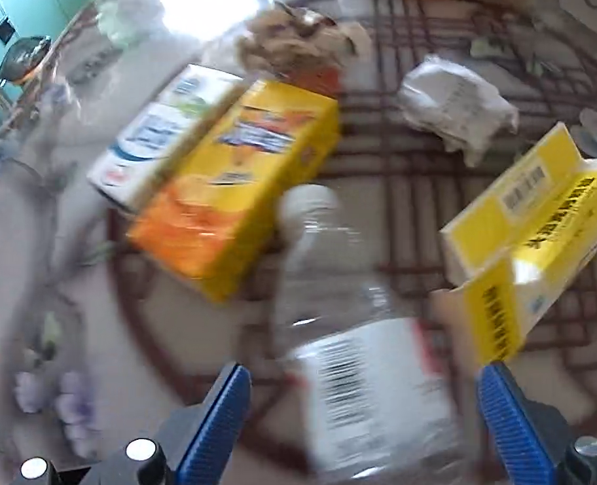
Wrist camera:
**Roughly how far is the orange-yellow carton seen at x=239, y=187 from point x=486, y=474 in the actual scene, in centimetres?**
18.9 cm.

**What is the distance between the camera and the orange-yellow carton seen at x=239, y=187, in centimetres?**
20.6 cm.

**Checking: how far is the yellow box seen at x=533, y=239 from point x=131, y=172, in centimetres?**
22.4 cm.

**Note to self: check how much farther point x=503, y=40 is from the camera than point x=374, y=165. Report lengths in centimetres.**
4.8 cm.

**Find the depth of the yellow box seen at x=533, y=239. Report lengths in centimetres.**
16.9 cm.

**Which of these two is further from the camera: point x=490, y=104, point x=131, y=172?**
Point x=131, y=172.

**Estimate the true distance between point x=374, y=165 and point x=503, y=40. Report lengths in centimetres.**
19.2 cm.

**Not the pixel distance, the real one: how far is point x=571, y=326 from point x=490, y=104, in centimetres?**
12.8 cm.

